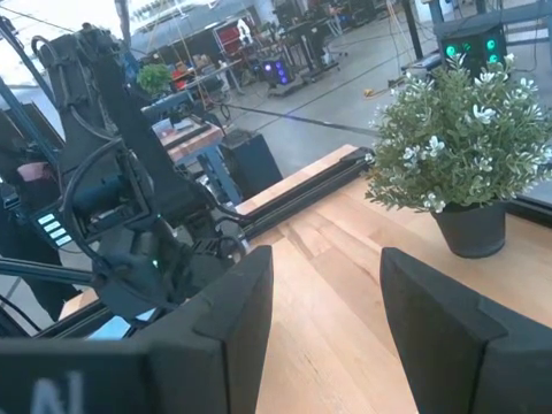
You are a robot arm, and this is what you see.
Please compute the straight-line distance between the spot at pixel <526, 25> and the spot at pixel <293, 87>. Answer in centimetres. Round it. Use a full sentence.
Between the spot at pixel <526, 25> and the spot at pixel <293, 87>, the distance is 258 centimetres.
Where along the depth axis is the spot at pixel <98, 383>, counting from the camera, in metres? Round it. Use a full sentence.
Relative to the camera, the spot at pixel <98, 383> sits at a depth of 0.03 metres.
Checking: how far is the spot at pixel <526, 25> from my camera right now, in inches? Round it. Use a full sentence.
The z-distance from the camera to the spot at pixel <526, 25> is 118 inches.
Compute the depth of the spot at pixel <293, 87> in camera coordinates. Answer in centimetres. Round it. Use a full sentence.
The distance between the lens and the spot at pixel <293, 87> is 476 centimetres.
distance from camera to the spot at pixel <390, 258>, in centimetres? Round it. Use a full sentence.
The camera sees the spot at pixel <390, 258> at a depth of 10 centimetres.
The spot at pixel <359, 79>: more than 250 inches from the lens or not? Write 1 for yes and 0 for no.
0
